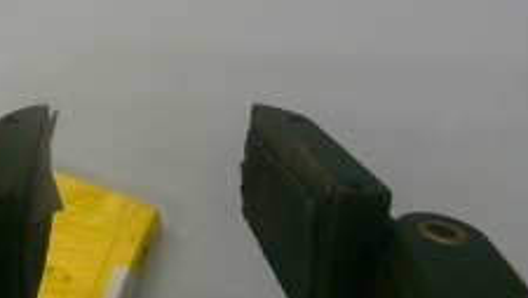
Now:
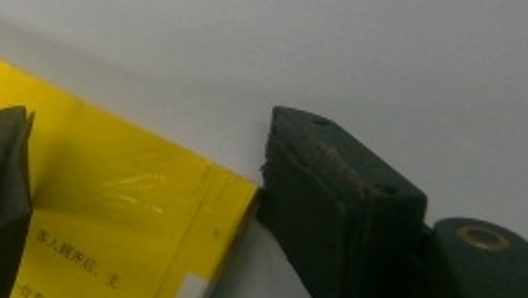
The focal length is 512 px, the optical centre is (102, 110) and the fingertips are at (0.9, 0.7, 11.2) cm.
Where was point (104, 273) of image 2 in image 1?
[61, 270]
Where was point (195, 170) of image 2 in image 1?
[118, 201]
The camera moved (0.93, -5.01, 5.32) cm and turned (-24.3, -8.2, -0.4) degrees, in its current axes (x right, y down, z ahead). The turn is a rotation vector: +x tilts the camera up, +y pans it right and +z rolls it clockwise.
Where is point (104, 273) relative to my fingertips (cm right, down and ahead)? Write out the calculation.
In image 1: (61, 270)
Lens distortion: small
Corrected for the turn = (61, 270) rotated by (24.3, 8.2, 0.4) degrees = (135, 47)
Disparity in y = 47 - 273 = -226 px
Pixels from centre = 47 - 110 = -63 px
Depth = (focal length · move down - pixels from centre · move ahead) / disparity = (512 · (-5.01) - (-63) · 5.32) / (-226) = (-2565.12 - (-335.16)) / (-226) = -2229.96 / (-226) = 9.9 cm
Right of the camera = (x - centre x) · depth / focal length = (104 - 102) · 9.9 / 512 = 0.0 cm
Down from the camera = (y - centre y) · depth / focal length = (273 - 110) · 9.9 / 512 = 3.2 cm
Offset = (right, down, depth) - fingertips = (0.0, 3.2, 9.9) - (0.9, 0.7, 11.2) = (-0.9, 2.5, -1.3) cm
Between the fingers? no
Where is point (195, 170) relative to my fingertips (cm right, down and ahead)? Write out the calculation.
In image 1: (118, 201)
Lens distortion: small
Corrected for the turn = (118, 201) rotated by (24.3, 8.2, 0.4) degrees = (194, -20)
Disparity in y = -20 - 170 = -190 px
Pixels from centre = -20 - 110 = -130 px
Depth = (focal length · move down - pixels from centre · move ahead) / disparity = (512 · (-5.01) - (-130) · 5.32) / (-190) = (-2565.12 - (-691.6)) / (-190) = -1873.52 / (-190) = 9.9 cm
Right of the camera = (x - centre x) · depth / focal length = (195 - 102) · 9.9 / 512 = 1.8 cm
Down from the camera = (y - centre y) · depth / focal length = (170 - 110) · 9.9 / 512 = 1.2 cm
Offset = (right, down, depth) - fingertips = (1.8, 1.2, 9.9) - (0.9, 0.7, 11.2) = (0.9, 0.5, -1.3) cm
Between the fingers? yes
